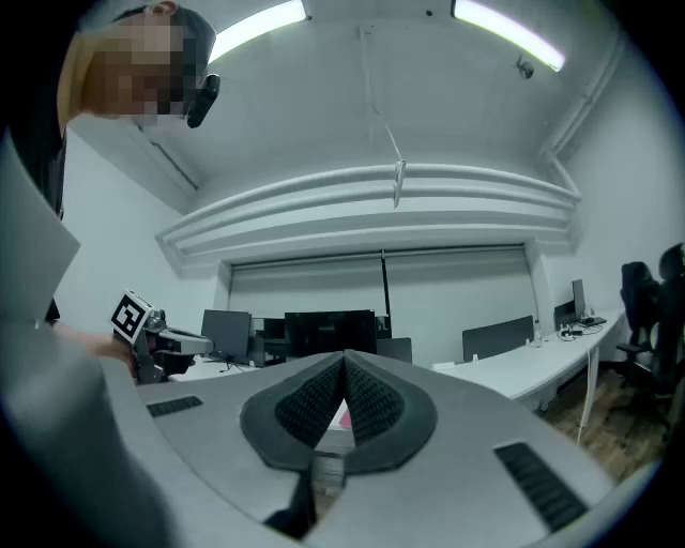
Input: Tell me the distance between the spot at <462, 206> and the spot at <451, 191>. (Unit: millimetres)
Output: 349
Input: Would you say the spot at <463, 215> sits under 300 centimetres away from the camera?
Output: Yes.
